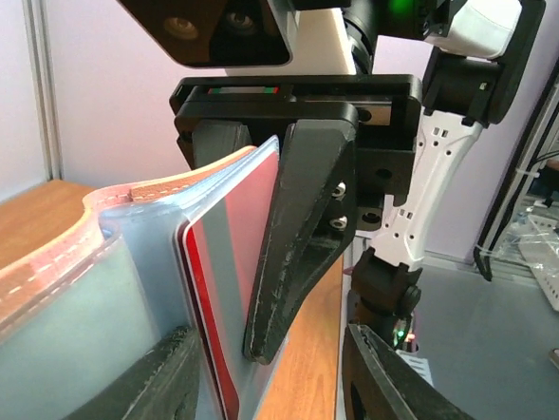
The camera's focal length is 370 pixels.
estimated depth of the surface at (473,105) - 42 cm.
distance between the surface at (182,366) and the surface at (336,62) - 11 cm.
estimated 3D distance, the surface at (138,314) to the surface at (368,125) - 10 cm.
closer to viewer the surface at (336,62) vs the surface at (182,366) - The surface at (182,366).
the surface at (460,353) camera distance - 57 cm.
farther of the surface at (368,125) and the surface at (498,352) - The surface at (498,352).
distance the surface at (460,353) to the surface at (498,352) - 7 cm.
